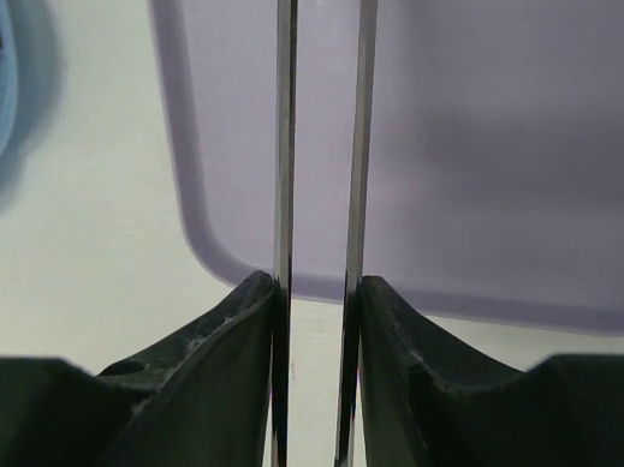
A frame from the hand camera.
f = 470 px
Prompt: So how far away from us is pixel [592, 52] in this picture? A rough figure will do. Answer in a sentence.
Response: The z-distance from the camera to pixel [592, 52] is 16 centimetres.

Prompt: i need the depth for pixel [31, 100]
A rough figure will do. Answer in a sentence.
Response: Pixel [31, 100] is at a depth of 24 centimetres.

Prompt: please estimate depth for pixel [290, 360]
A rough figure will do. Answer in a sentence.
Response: The z-distance from the camera to pixel [290, 360] is 26 centimetres.

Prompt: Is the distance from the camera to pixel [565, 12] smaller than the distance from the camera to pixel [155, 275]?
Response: yes

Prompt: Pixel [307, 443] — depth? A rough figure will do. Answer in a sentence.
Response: Pixel [307, 443] sits 28 centimetres from the camera.

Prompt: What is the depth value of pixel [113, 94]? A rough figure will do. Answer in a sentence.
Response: From the lens, pixel [113, 94] is about 23 centimetres away.

